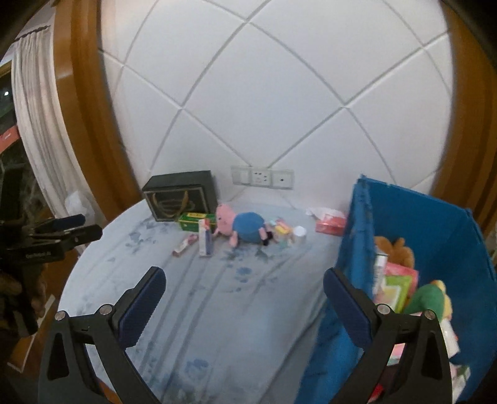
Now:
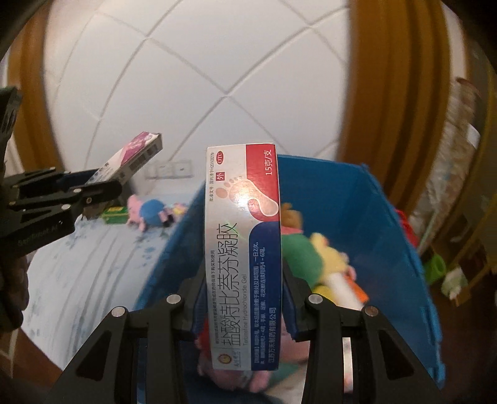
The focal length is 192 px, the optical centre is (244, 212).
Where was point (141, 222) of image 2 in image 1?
[233, 235]
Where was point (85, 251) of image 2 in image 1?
[156, 260]
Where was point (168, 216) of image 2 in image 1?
[268, 233]
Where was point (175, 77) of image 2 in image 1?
[286, 73]
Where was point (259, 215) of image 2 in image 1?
out of view
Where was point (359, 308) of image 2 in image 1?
[456, 349]
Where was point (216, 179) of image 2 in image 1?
moved
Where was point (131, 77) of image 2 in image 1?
[227, 64]
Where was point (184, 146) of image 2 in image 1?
[289, 154]
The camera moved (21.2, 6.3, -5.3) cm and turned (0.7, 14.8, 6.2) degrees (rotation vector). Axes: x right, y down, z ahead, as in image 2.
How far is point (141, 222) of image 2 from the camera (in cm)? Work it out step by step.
Match in image 1: (233, 235)
Lens distortion: too large to triangulate
Depth ≈ 67.1 cm
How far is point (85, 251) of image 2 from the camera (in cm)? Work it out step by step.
Match in image 1: (156, 260)
Lens distortion: too large to triangulate
Depth ≈ 59.3 cm
